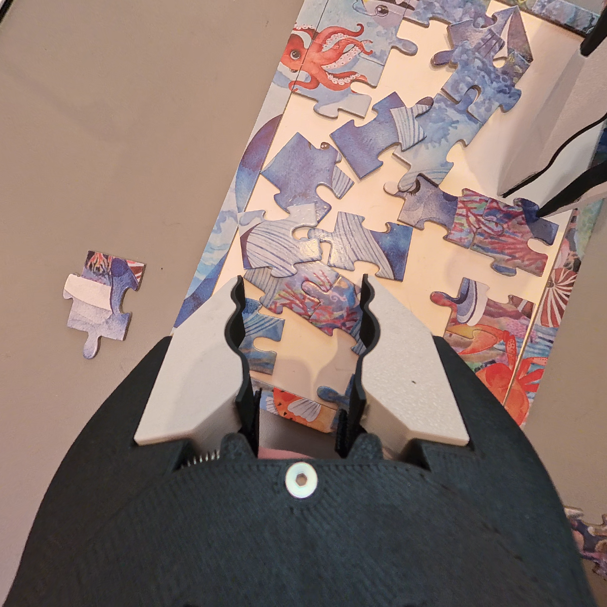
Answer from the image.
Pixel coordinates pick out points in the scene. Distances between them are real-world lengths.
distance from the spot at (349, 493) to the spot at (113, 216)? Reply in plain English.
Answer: Just about 7.2in.
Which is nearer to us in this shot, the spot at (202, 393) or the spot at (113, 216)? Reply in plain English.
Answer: Closer: the spot at (202, 393)
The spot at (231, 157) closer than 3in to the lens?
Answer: Nope
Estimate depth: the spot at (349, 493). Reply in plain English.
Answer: I'd estimate 1.9in.
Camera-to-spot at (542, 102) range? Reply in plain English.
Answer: Depth: 6.4in.
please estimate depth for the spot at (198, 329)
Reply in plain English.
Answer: Close to 3.7in.
